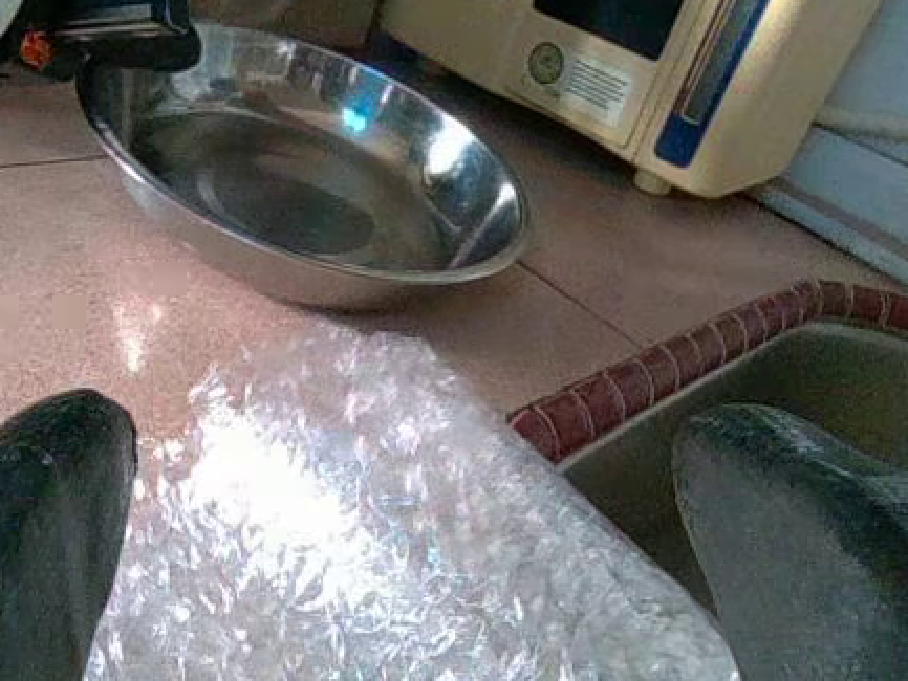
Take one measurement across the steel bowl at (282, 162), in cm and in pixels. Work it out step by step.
Real span ≈ 15.9 cm
Edges: (91, 67), (500, 271)
Apparent span = √((500 − 91)² + (271 − 67)²) = 457 px
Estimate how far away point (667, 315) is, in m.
0.313
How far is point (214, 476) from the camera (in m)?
0.160
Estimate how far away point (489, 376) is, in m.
0.257
